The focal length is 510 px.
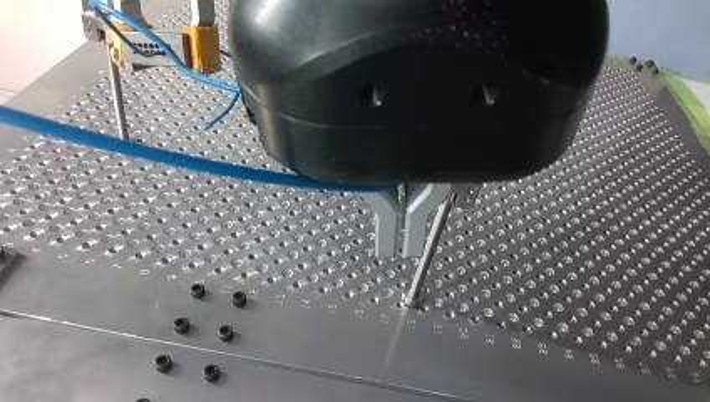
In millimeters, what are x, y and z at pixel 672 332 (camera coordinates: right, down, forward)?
(255, 95, 417)

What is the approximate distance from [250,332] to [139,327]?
0.237 ft

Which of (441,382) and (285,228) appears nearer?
(441,382)

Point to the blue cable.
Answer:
(158, 153)

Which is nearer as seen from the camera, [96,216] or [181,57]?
[181,57]

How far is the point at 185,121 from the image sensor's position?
1.734 ft

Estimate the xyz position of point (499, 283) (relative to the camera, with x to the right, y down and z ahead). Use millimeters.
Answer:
(117, 56, 428)

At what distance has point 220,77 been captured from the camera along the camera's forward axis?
0.606m

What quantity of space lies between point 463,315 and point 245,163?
0.821 feet

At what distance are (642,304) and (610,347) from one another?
0.224 ft

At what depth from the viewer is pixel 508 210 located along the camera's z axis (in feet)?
1.658

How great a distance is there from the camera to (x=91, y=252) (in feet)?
1.253

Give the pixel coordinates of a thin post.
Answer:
(427, 252)

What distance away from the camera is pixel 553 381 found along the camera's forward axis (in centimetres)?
36.4

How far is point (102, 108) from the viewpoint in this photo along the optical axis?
1.713ft

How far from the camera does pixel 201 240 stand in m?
0.409

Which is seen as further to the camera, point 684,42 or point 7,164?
point 684,42

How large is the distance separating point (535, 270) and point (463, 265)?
6.5 cm

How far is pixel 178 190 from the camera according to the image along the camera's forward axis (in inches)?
17.76
